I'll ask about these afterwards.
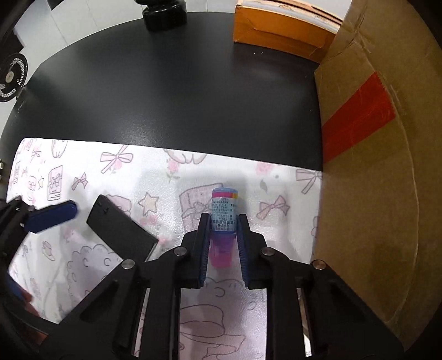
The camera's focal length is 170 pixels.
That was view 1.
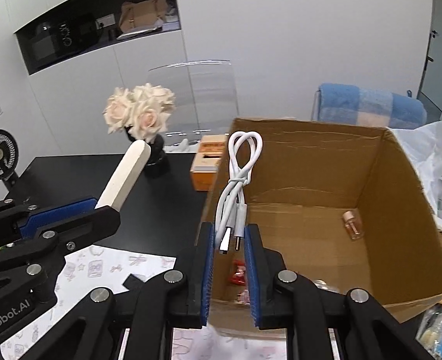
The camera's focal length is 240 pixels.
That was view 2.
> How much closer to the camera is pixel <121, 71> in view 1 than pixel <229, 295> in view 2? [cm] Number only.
20.1
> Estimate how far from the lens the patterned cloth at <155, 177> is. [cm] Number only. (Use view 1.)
13.4
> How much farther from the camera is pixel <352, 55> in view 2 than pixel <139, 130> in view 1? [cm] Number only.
86.1
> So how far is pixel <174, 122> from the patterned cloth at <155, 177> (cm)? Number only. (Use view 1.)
5.3
